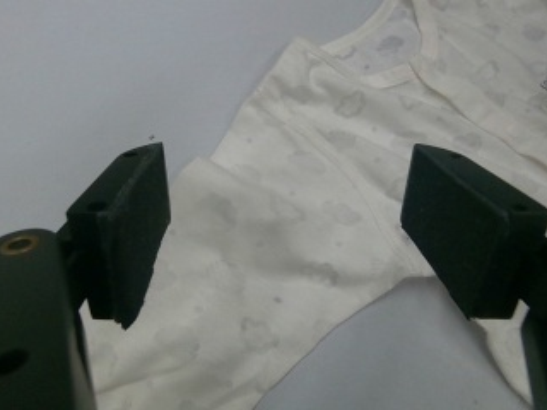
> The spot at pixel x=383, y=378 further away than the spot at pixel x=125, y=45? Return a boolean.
false
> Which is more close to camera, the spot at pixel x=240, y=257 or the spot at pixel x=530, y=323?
spot at pixel x=530, y=323
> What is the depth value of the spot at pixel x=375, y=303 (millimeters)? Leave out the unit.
183
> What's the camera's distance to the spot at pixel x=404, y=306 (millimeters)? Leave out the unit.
184
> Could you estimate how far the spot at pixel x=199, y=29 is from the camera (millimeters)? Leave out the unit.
248
